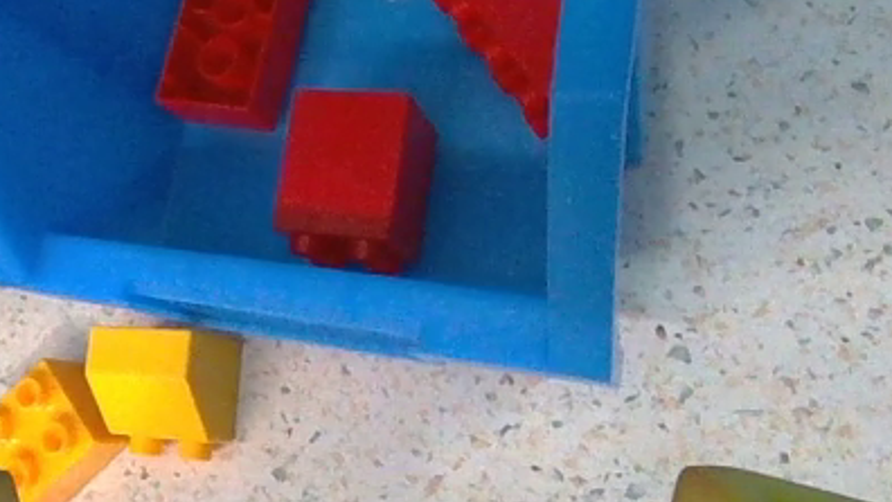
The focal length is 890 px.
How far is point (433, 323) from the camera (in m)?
0.18
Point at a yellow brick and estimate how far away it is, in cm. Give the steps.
Pixel: (43, 431)
Endpoints: (10, 389), (90, 478)
Apparent size = sqrt((90 - 10)^2 + (478 - 389)^2) = 120 px
Actual size: about 3.4 cm
Depth = focal length * actual size / apparent size = 890 * 3.4 / 120 = 25.2 cm
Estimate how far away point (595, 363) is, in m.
0.17
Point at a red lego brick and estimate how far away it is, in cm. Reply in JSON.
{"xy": [228, 66], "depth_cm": 26.2}
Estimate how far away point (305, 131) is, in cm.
22.9
